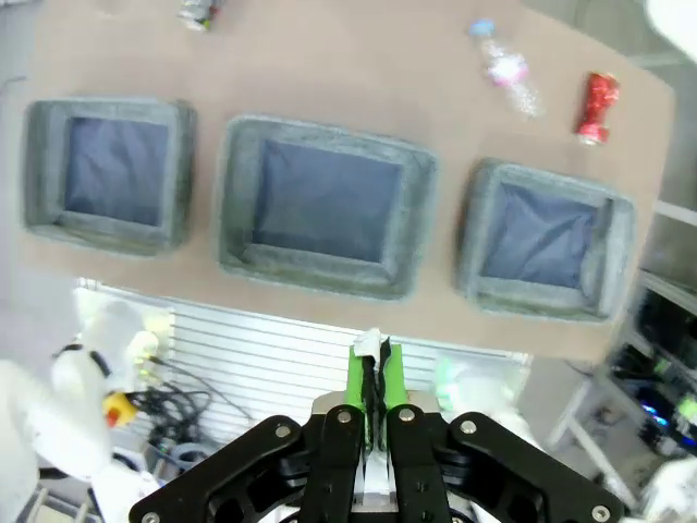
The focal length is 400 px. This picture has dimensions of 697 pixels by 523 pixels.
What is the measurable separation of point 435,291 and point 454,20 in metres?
0.437

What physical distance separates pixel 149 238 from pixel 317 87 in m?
0.349

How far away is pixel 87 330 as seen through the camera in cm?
65.4

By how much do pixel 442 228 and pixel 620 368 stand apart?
164.9 cm

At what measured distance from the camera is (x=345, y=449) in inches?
3.66

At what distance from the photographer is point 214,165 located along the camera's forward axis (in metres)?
0.552

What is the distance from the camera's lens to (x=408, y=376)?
85.2 centimetres

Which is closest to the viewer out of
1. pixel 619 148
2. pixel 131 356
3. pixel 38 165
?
pixel 38 165

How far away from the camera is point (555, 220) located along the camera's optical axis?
605mm

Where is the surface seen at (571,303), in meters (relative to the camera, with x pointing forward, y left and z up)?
(0.640, -0.396, -0.066)

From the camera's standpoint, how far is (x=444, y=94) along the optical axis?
542 mm

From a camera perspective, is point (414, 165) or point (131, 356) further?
point (131, 356)

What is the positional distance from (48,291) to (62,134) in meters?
1.460

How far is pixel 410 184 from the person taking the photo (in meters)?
0.569

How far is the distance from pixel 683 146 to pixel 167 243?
7.509 ft

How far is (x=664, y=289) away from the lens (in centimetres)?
132.5

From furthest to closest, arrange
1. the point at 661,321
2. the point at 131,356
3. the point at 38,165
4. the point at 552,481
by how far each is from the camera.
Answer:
the point at 661,321 → the point at 131,356 → the point at 38,165 → the point at 552,481

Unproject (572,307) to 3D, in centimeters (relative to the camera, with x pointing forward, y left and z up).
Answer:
(62.9, -39.2, -7.2)

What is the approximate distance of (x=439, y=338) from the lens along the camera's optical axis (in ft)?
2.183

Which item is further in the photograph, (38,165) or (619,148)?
(619,148)

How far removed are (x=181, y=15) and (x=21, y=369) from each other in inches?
23.33

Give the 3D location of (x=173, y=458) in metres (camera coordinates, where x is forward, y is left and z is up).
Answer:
(0.846, 0.454, -0.483)

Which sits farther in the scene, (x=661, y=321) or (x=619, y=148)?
(x=661, y=321)
